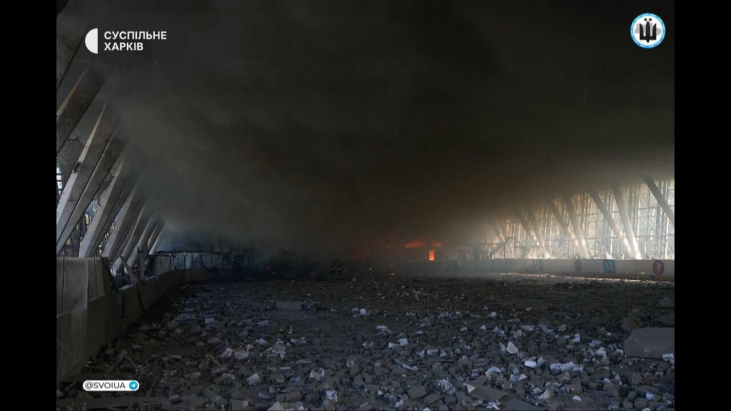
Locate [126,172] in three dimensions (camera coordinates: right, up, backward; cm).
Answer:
(-744, 104, -1667)

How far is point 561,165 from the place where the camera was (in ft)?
86.9

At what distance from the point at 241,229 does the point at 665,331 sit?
4383 centimetres

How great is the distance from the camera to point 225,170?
26.4 meters

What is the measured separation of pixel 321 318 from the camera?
42.5 feet

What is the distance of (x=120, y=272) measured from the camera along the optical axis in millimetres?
22953

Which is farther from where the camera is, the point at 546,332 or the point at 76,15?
the point at 546,332

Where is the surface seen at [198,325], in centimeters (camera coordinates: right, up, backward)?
(-352, -253, -1128)

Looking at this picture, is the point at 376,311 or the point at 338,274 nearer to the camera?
the point at 376,311

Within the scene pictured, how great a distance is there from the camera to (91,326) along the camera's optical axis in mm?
7012

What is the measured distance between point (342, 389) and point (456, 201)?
140 feet

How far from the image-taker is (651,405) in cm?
497

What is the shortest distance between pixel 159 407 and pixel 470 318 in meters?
8.39

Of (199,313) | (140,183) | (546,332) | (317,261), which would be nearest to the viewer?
(546,332)

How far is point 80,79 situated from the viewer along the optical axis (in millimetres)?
9609

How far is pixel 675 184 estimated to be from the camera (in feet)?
12.6

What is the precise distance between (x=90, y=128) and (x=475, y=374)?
531 inches

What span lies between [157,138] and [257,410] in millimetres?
12171

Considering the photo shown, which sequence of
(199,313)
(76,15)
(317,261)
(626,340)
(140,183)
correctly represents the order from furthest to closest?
(317,261), (140,183), (199,313), (626,340), (76,15)

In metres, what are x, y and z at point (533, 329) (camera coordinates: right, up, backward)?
(3.12, -2.29, -9.92)

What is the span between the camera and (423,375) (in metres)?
6.40

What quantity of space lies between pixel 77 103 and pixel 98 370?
18.1 feet

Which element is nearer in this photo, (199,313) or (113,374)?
(113,374)
